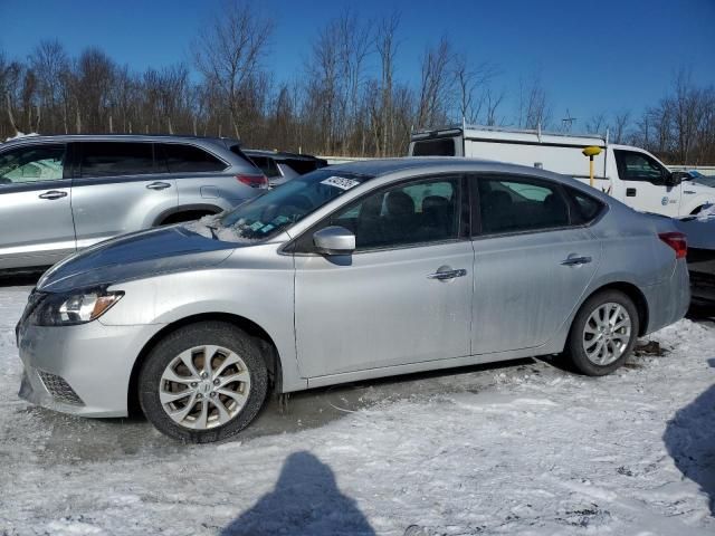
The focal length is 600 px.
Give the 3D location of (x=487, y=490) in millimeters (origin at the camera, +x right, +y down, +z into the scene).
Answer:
(648, 1109, 3002)

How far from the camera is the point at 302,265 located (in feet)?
11.7

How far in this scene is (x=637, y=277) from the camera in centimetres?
451

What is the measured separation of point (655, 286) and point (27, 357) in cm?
433

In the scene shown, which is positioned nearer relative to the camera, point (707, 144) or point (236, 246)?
point (236, 246)

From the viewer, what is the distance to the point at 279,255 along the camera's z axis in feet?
11.7

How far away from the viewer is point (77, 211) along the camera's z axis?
6523mm

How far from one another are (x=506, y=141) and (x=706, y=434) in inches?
356

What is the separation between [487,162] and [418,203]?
0.75m

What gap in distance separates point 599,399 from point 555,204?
4.61ft

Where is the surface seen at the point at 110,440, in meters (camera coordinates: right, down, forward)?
(-1.43, 0.99, 3.47)

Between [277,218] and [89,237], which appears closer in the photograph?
[277,218]

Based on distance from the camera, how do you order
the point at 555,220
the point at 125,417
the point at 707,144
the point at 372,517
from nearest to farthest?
1. the point at 372,517
2. the point at 125,417
3. the point at 555,220
4. the point at 707,144

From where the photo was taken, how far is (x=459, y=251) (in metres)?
3.96

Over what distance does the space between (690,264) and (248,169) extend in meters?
5.06

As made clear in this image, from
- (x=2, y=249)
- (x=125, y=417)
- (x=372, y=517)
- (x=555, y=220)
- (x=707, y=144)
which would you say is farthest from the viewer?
(x=707, y=144)

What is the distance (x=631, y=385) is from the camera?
175 inches

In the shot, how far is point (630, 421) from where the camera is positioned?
12.6ft

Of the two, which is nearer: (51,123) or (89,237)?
(89,237)

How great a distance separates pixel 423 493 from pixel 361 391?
132 centimetres

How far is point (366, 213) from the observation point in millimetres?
3826

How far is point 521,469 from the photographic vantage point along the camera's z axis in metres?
3.22

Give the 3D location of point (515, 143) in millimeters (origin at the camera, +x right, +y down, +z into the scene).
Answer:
(3171, -2499, 12102)
